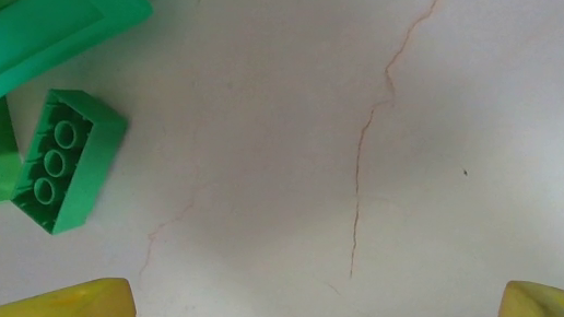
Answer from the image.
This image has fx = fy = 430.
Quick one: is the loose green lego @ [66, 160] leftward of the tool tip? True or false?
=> true
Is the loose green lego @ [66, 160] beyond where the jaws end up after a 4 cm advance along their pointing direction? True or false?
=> true
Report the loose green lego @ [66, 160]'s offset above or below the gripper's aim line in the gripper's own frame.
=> down 2.3 cm
